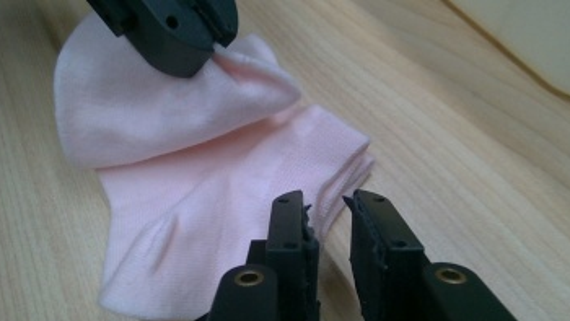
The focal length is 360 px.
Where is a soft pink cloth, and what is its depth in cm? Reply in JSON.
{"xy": [212, 132], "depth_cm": 11.1}
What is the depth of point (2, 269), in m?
0.122
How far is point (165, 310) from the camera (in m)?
0.089
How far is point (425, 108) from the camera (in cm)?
15.2
